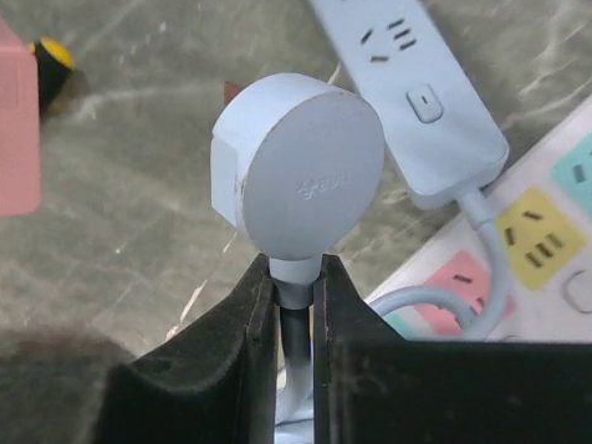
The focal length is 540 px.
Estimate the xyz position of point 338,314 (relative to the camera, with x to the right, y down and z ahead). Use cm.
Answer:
(0.8, 1.6, 9.8)

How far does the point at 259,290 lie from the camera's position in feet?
0.37

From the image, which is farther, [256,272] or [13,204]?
[13,204]

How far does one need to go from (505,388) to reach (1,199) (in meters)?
0.19

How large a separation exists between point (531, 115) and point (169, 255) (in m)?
0.20

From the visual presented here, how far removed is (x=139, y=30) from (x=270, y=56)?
0.08 metres

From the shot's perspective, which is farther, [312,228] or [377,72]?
[377,72]

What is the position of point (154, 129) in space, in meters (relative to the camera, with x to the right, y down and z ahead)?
(-0.077, -0.051, 0.298)

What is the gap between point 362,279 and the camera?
271 millimetres

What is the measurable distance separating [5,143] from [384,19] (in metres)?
0.17

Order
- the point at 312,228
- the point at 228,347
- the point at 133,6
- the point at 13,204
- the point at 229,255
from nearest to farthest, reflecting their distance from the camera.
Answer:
the point at 228,347 → the point at 312,228 → the point at 13,204 → the point at 229,255 → the point at 133,6

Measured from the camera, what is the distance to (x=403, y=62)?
0.794 ft

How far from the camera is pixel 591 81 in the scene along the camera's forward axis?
0.26 metres

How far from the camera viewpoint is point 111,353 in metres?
0.29

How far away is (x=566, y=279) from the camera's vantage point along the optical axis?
227 mm

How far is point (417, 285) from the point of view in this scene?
0.24 m

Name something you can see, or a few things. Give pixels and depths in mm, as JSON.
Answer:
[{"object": "light blue round plug", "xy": [297, 175], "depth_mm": 105}, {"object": "light blue power strip", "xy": [384, 39], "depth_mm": 249}]

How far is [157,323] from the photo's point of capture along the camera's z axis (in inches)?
11.26
